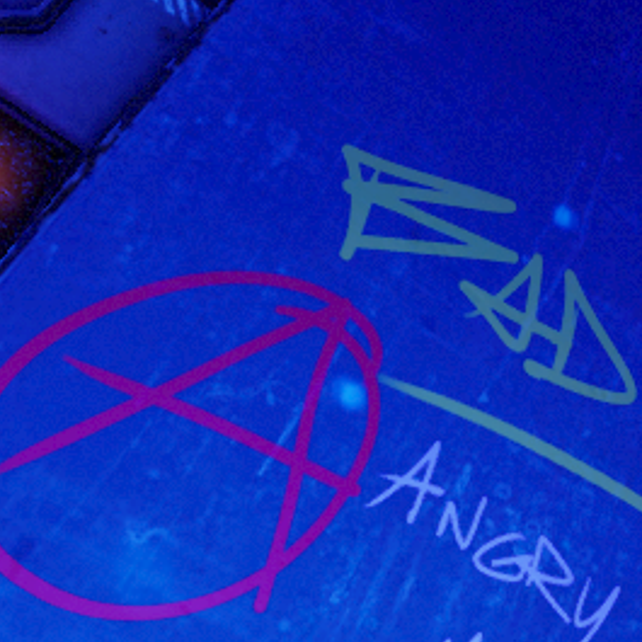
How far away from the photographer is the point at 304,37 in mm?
3778

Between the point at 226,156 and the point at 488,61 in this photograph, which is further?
the point at 488,61

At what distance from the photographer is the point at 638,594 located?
384 centimetres

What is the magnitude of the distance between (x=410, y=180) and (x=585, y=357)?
1.32m

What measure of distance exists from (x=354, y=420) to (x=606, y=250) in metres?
1.73

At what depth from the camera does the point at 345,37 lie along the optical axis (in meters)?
3.84

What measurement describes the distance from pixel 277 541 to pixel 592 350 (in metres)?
1.88

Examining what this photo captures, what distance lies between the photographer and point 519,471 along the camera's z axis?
12.3ft

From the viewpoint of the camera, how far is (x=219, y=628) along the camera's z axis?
3.30 m

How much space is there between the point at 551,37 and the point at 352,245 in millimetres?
1778

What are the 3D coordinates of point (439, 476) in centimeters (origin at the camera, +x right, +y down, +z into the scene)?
(58, 73, 364)

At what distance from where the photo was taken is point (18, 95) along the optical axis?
145 inches

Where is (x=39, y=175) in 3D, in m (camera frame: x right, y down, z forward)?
(-1.25, -0.68, 3.91)

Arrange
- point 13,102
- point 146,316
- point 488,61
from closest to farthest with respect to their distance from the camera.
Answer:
point 146,316
point 13,102
point 488,61

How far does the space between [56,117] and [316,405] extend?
1.72 m

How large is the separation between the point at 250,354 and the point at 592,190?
2.10 meters

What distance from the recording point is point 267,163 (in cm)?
364

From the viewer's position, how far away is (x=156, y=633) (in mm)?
3242

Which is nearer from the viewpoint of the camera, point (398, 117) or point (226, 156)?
point (226, 156)

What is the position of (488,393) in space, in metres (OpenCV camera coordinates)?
(0.85, 0.36, 3.77)

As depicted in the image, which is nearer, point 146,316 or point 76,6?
point 146,316

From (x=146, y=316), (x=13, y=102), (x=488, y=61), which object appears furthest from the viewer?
(x=488, y=61)

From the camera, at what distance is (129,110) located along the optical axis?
11.5ft
